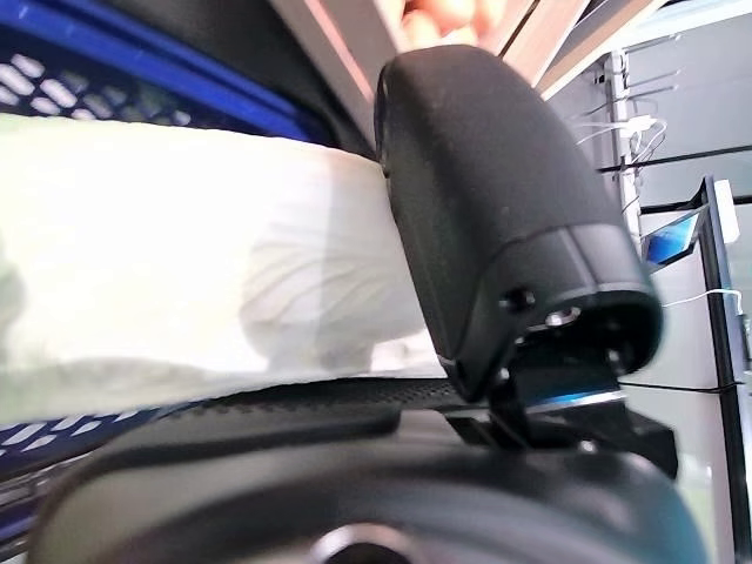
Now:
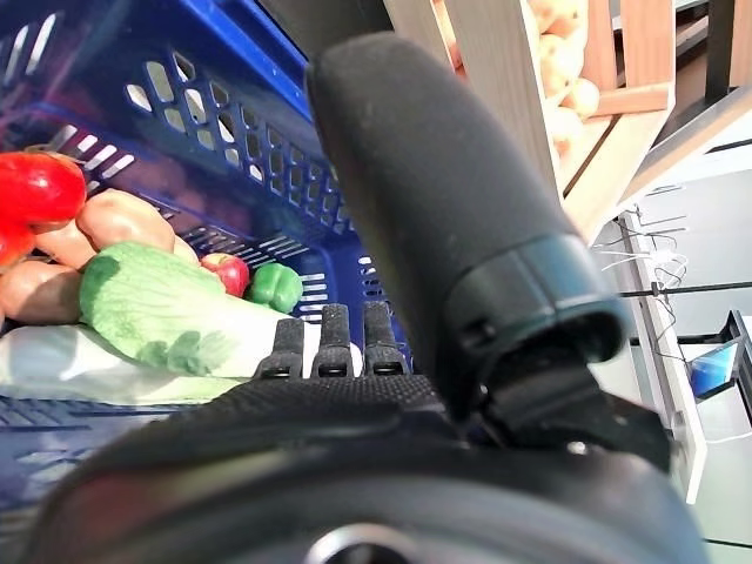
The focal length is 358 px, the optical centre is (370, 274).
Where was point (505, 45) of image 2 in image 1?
out of view
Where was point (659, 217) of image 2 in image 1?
[644, 77]
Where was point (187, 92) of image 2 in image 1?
out of view
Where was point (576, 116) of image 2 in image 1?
out of view
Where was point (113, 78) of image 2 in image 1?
out of view
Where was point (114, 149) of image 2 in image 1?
out of view
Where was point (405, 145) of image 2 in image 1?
moved
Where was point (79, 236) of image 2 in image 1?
out of view
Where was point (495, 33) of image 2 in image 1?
out of view
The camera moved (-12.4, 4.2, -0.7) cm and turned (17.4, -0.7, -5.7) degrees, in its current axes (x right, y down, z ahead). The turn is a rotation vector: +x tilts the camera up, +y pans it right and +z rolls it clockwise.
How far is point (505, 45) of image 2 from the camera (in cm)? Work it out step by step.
In image 1: out of view, so can't triangulate
Estimated depth ≈ 28.1 cm
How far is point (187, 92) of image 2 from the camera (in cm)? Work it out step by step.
In image 1: out of view, so can't triangulate
Estimated depth ≈ 25.5 cm
